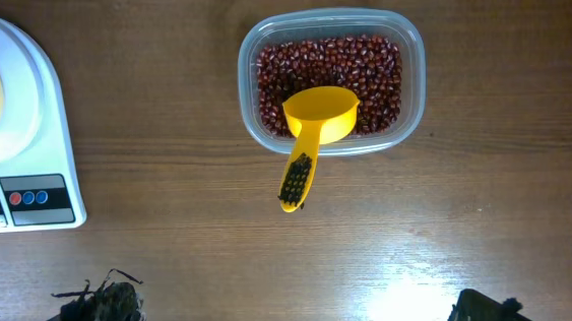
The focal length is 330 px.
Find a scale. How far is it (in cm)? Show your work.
Location: (29, 199)
Opposite edges: (31, 39), (31, 230)
Span in the image = 230 - 39 = 191 px
Actual span ≈ 19.9 cm
Depth = focal length * actual span / span in the image = 330 * 19.9 / 191 = 34.4 cm
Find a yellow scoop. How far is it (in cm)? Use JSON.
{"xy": [320, 108], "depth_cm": 28.2}
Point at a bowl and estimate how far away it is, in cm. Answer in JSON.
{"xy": [338, 21], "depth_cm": 27.8}
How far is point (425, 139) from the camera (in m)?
0.364
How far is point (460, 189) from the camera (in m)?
0.374
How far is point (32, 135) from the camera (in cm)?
32.5
